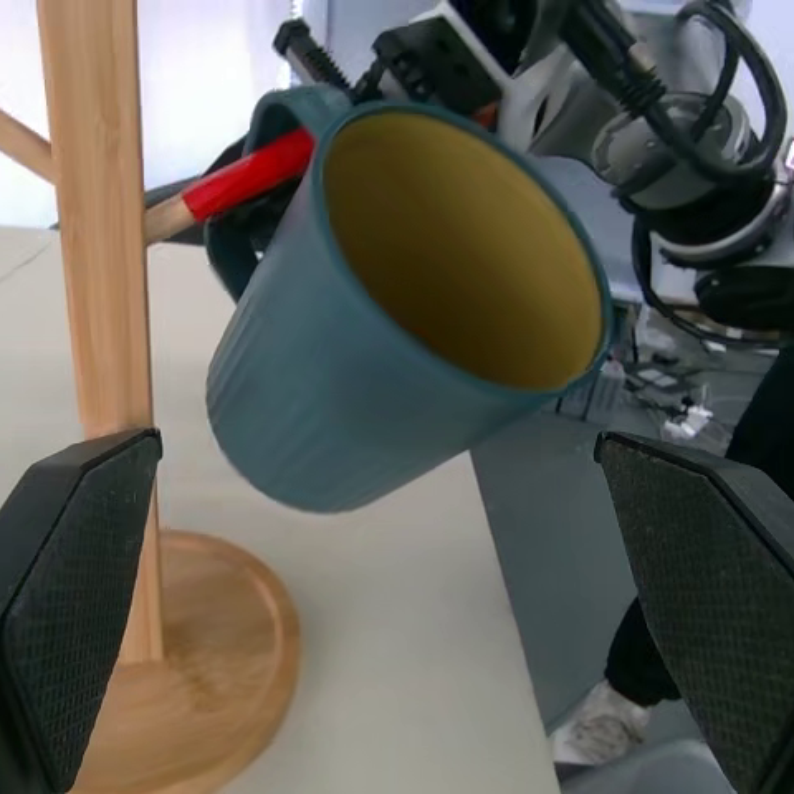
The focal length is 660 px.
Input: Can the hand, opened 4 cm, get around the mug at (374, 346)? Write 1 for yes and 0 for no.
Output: 0
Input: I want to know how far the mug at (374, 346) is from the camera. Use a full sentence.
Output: The mug at (374, 346) has a depth from the camera of 12.6 cm.
